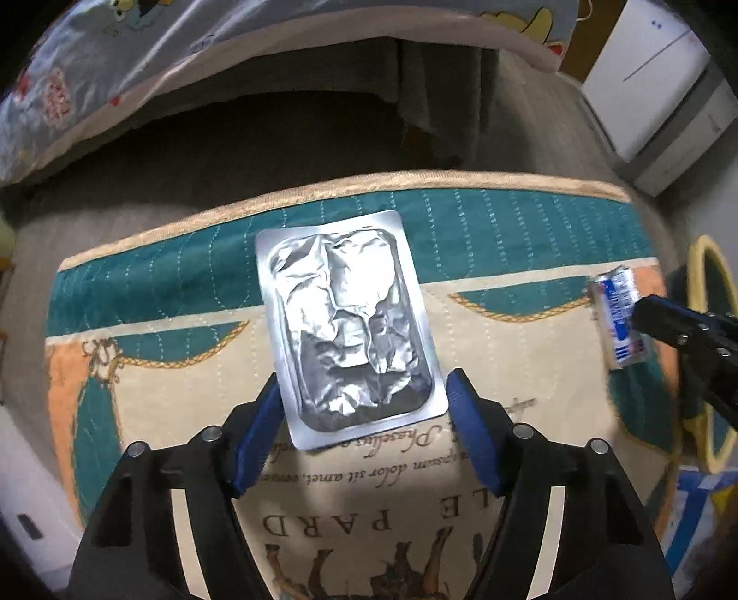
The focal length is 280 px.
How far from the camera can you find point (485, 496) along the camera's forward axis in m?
0.11

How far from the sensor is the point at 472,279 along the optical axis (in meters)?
0.14

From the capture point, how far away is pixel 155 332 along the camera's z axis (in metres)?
0.12

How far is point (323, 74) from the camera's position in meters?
0.26

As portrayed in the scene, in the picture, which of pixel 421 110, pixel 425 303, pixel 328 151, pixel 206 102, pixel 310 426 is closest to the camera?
pixel 310 426

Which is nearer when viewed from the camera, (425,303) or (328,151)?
(425,303)

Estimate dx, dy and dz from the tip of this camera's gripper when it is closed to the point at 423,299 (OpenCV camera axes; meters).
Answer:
(0.026, -0.037, 0.000)

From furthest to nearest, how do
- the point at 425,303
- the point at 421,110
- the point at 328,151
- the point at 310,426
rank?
the point at 328,151, the point at 421,110, the point at 425,303, the point at 310,426

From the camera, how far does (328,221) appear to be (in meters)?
0.13

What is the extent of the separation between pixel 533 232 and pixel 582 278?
0.139ft

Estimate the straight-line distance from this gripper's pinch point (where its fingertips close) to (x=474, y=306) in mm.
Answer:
62

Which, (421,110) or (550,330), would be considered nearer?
(550,330)

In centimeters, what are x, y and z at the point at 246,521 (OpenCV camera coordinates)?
(-6.2, 10.8, 10.1)

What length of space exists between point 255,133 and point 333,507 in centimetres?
58.8

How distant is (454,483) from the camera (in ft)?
0.36

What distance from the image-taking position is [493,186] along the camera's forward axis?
14.9cm

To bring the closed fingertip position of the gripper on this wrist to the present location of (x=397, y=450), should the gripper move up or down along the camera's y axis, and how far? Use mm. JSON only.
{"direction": "down", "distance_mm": 29}

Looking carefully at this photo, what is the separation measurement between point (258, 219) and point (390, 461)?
5.24 inches

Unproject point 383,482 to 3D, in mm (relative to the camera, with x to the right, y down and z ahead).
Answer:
(6, 79, 110)

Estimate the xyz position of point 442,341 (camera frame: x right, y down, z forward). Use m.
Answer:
(0.034, 0.017, 0.127)

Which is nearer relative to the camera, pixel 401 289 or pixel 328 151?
pixel 401 289

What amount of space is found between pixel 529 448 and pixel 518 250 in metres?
0.11

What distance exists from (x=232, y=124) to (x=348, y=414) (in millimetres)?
618

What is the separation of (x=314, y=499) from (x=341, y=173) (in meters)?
0.44

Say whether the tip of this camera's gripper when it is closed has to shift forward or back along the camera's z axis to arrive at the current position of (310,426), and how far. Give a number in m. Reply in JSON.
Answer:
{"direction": "back", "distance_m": 0.022}

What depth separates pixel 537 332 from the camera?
0.13m

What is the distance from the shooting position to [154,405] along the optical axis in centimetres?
11.3
